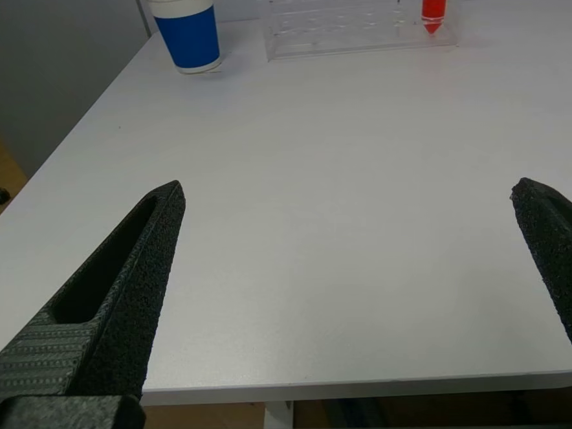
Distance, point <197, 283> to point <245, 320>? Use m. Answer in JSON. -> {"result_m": 0.047}
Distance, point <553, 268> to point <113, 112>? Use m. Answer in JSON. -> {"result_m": 0.479}
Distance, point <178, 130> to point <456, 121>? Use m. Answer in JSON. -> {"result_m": 0.273}
